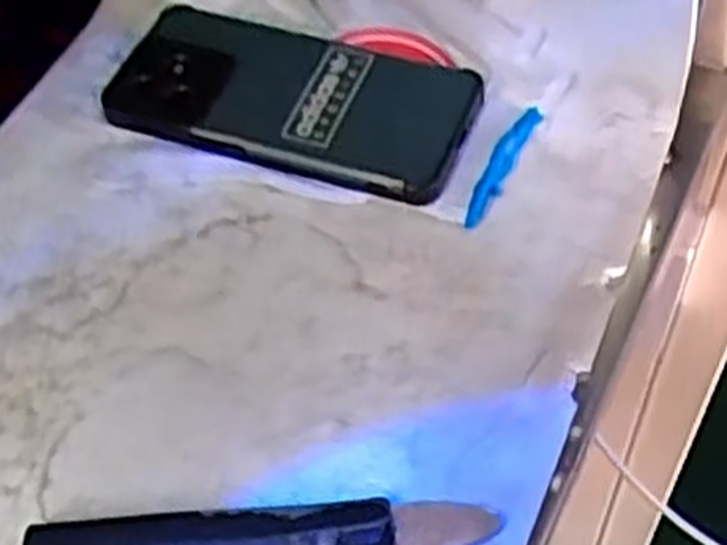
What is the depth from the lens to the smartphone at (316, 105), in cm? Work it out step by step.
Opposite edges: (125, 60), (465, 144)
Physical size across the view ≈ 16.0 cm
Size in the image = √((465 − 125)² + (144 − 60)²) = 350 px
Focal length ≈ 1090 px
Distance from the camera = focal length × physical size ÷ size in the image = 1090 × 16.0 ÷ 350 = 49.8 cm
